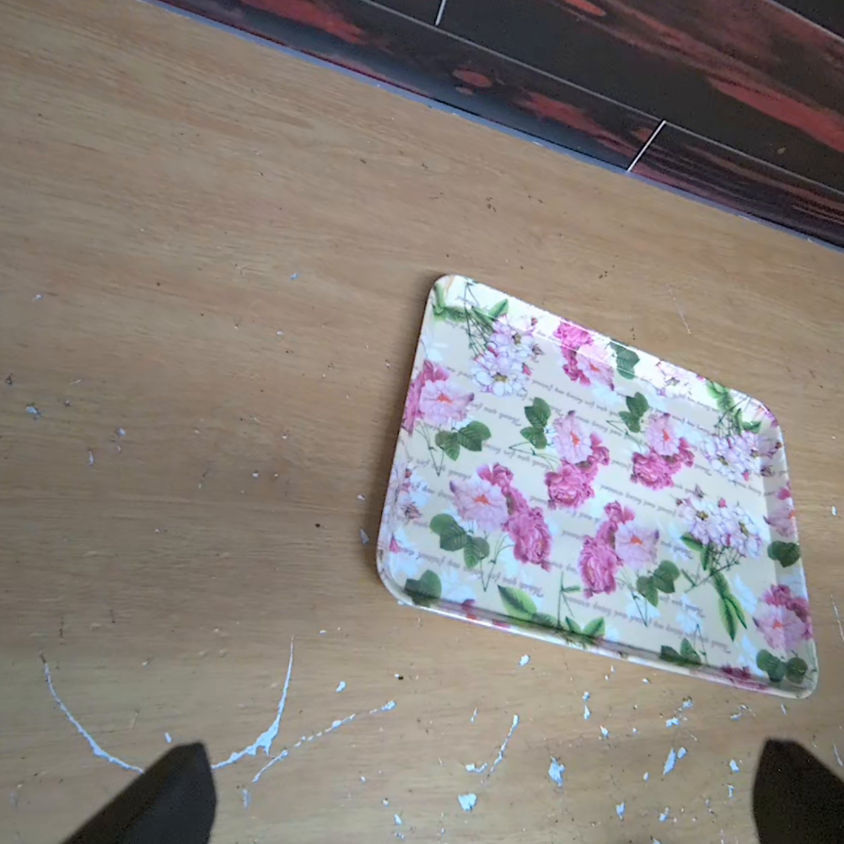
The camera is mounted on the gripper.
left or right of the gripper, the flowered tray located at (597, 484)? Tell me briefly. right
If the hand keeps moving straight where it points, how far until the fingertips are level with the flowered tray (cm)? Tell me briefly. The flowered tray: 25.8 cm.
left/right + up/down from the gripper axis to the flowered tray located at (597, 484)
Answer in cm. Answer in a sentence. Move 8.1 cm right and 9.6 cm down.
